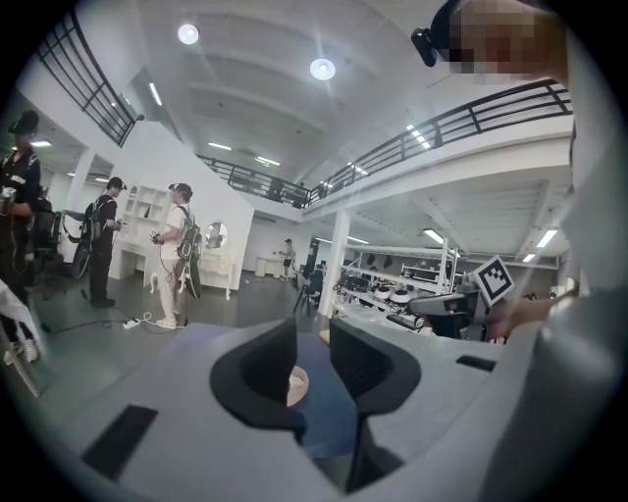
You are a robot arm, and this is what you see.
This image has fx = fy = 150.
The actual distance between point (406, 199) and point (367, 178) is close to 85 centimetres.
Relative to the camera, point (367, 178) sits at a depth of 253 centimetres.
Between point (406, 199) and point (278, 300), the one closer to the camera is point (406, 199).
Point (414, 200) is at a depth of 201 centimetres.
